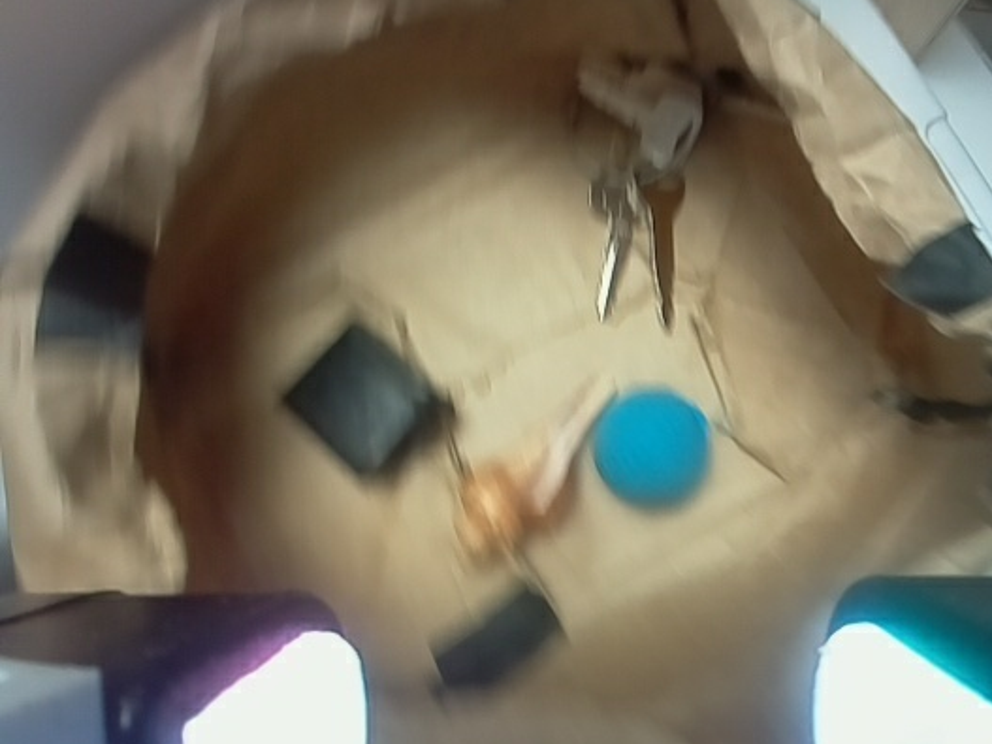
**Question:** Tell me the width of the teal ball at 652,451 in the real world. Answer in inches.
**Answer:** Roughly 1.6 inches.

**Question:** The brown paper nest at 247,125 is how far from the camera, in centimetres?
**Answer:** Close to 18.5 centimetres.

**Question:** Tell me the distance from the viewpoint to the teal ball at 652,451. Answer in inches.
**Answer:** The depth is 8.3 inches.

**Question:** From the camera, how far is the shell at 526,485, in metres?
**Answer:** Maybe 0.226 metres.

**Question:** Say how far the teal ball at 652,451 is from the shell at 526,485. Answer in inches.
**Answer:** ~1.9 inches

